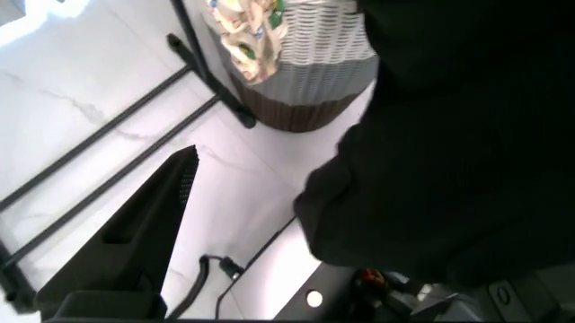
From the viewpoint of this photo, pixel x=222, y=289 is 721 millimetres away.
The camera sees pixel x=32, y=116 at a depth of 834 millimetres.
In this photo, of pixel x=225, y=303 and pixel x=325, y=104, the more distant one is pixel x=325, y=104.
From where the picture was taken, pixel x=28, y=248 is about 726 millimetres away.
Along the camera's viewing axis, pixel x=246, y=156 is 834 millimetres out.
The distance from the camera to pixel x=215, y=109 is 874 millimetres.
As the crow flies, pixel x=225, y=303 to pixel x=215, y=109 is 561 millimetres.
